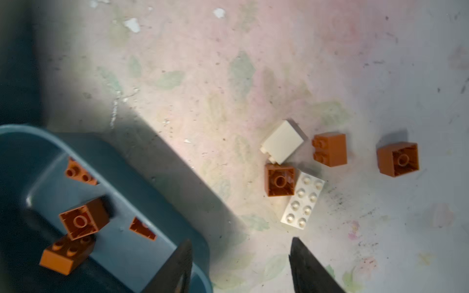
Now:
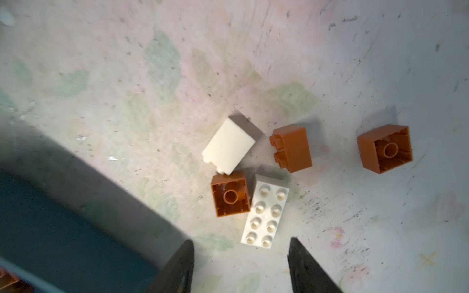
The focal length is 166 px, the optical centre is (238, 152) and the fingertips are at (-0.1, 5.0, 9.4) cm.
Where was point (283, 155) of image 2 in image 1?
[325, 153]
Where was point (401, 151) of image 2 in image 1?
[410, 163]
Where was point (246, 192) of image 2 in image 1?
[292, 179]
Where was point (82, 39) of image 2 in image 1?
[185, 49]
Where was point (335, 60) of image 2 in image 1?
[365, 89]
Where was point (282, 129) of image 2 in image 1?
[325, 134]
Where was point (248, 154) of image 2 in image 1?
[296, 150]
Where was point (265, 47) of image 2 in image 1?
[317, 73]
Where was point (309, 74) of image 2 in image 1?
[346, 97]
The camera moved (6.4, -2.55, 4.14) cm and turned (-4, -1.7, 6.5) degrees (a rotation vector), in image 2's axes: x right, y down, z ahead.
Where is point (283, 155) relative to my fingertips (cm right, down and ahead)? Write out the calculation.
Match in image 1: (325, 153)
Lens distortion: small
Corrected for the turn = (325, 153) rotated by (4, 1.7, -6.5) degrees = (331, 131)
Parallax in x = 331 − 283 = 48 px
Pixels from centre = 331 − 238 = 93 px
Depth = (focal length × move right − pixels from centre × move ahead) ÷ parallax = (166 × 6.4 − 93 × 4.14) ÷ 48 = (1062.4 − 385.02) ÷ 48 = 677.38 ÷ 48 = 14.1 cm
Right of the camera = (x − centre x) × depth ÷ focal length = (283 − 238) × 14.1 ÷ 166 = 3.8 cm
Down from the camera = (y − centre y) × depth ÷ focal length = (155 − 152) × 14.1 ÷ 166 = 0.3 cm
Offset = (right, down, depth) − fingertips = (3.8, 0.3, 14.1) − (-0.1, 5.0, 9.4) = (3.9, -4.7, 4.7) cm
Would the fingertips close on that exact spot? no
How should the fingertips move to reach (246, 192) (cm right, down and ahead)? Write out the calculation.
Match in image 1: (292, 179)
Lens distortion: small
Corrected for the turn = (292, 179) rotated by (4, 1.7, -6.5) degrees = (299, 161)
Parallax in x = 299 − 246 = 53 px
Pixels from centre = 299 − 238 = 61 px
Depth = (focal length × move right − pixels from centre × move ahead) ÷ parallax = (166 × 6.4 − 61 × 4.14) ÷ 53 = (1062.4 − 252.54) ÷ 53 = 809.86 ÷ 53 = 15.3 cm
Right of the camera ≈ 0.7 cm
Down from the camera ≈ 3.4 cm
Offset = (right, down, depth) − fingertips = (0.7, 3.4, 15.3) − (-0.1, 5.0, 9.4) = (0.8, -1.6, 5.9) cm
Would the fingertips close on that exact spot? no
